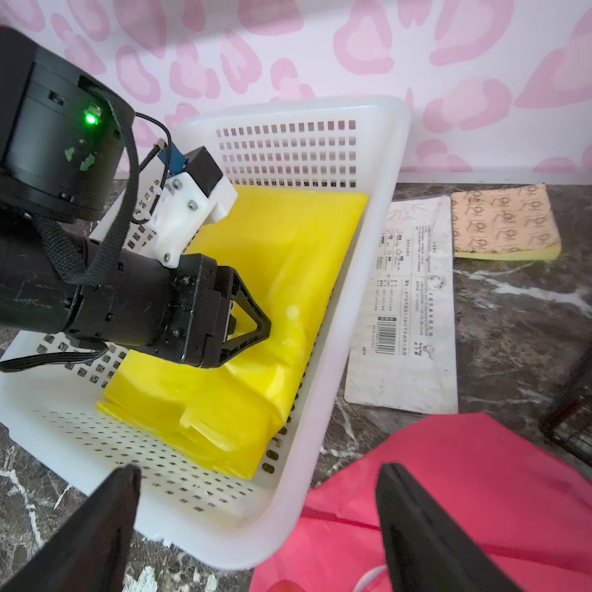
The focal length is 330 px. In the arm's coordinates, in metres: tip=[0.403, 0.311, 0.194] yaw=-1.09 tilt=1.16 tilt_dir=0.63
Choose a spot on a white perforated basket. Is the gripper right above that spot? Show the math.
White perforated basket: pixel (376, 203)
Where the gripper would land: (331, 539)
Offset right in the image ≈ 0.071 m
Offset up in the image ≈ 0.174 m
Image right, in the arm's axes = (cos(yaw), sin(yaw)) = (cos(-1.09), sin(-1.09)) = (0.462, -0.887)
Image up, in the arm's axes = (-sin(yaw), cos(yaw)) = (0.887, 0.462)
Move = offset right · image right + offset up · image up = 0.071 · (0.462, -0.887) + 0.174 · (0.887, 0.462) = (0.187, 0.017) m
Target = tip + move = (0.403, 0.311) + (0.187, 0.017) = (0.590, 0.328) m
Distance to move = √(0.187² + 0.017²) = 0.188 m
Lined up (within 0.02 m)? 0.188 ≥ 0.02, so no
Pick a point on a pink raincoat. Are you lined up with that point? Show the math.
Pink raincoat: pixel (499, 492)
Where the gripper would land: (331, 539)
Offset right in the image ≈ 0.103 m
Offset up in the image ≈ 0.020 m
Image right, in the arm's axes = (cos(yaw), sin(yaw)) = (cos(-1.09), sin(-1.09)) = (0.462, -0.887)
Image up, in the arm's axes = (-sin(yaw), cos(yaw)) = (0.887, 0.462)
Move = offset right · image right + offset up · image up = 0.103 · (0.462, -0.887) + 0.020 · (0.887, 0.462) = (0.065, -0.082) m
Target = tip + move = (0.403, 0.311) + (0.065, -0.082) = (0.468, 0.229) m
Distance to move = √(0.065² + (-0.082)²) = 0.105 m
Lined up (within 0.02 m)? 0.105 ≥ 0.02, so no
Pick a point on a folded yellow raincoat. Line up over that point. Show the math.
Folded yellow raincoat: pixel (293, 267)
Where the gripper would land: (331, 539)
Offset right in the image ≈ -0.002 m
Offset up in the image ≈ 0.187 m
Image right, in the arm's axes = (cos(yaw), sin(yaw)) = (cos(-1.09), sin(-1.09)) = (0.462, -0.887)
Image up, in the arm's axes = (-sin(yaw), cos(yaw)) = (0.887, 0.462)
Move = offset right · image right + offset up · image up = -0.002 · (0.462, -0.887) + 0.187 · (0.887, 0.462) = (0.165, 0.088) m
Target = tip + move = (0.403, 0.311) + (0.165, 0.088) = (0.568, 0.399) m
Distance to move = √(0.165² + 0.088²) = 0.187 m
Lined up to begin with (within 0.02 m)? 0.187 ≥ 0.02, so no
